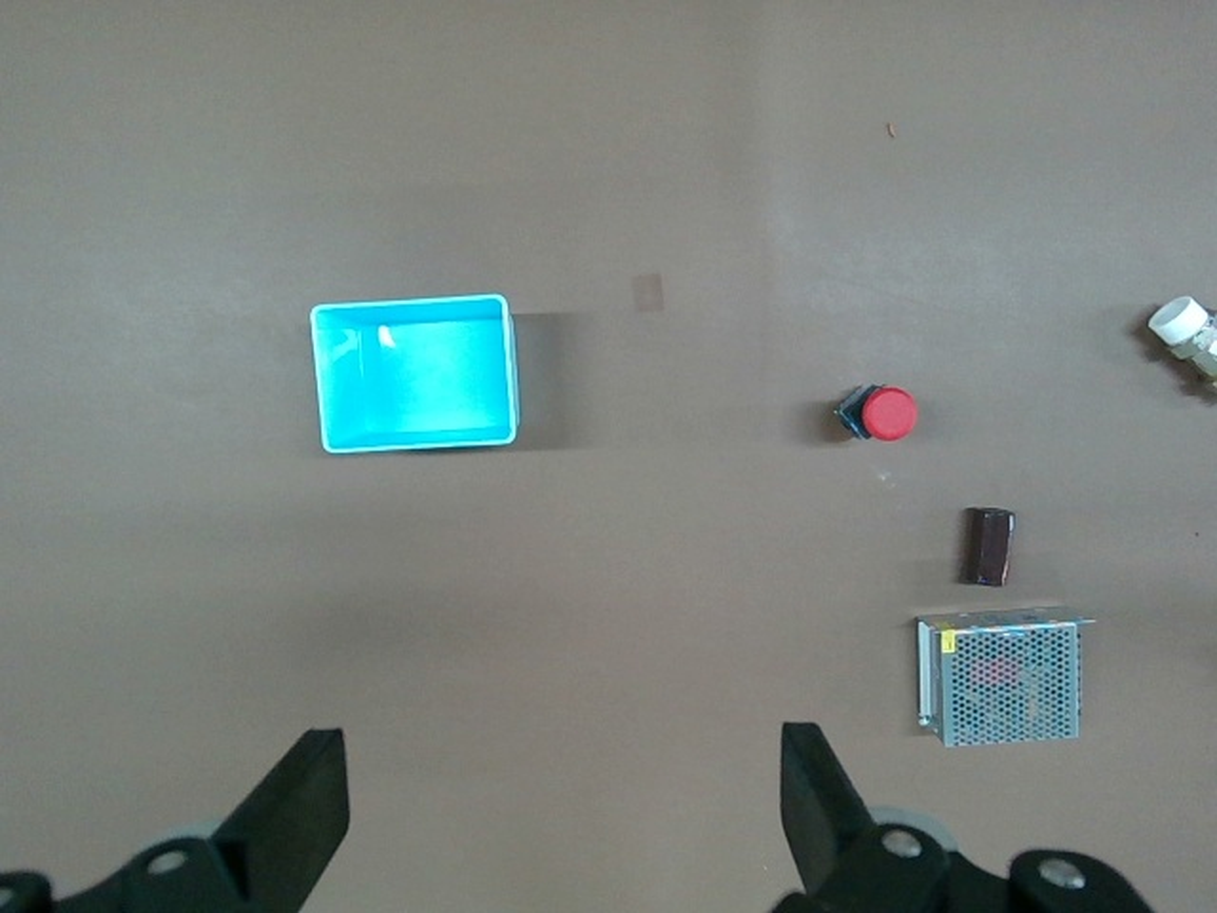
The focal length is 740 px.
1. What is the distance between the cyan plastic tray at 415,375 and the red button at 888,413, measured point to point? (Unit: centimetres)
I'd say 37.0 centimetres.
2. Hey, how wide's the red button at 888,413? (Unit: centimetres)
About 4.0 centimetres, judging by the image.
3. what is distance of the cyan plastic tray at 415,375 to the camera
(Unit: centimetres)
It's about 60.5 centimetres away.
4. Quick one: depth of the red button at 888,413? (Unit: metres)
Approximately 0.524 metres.
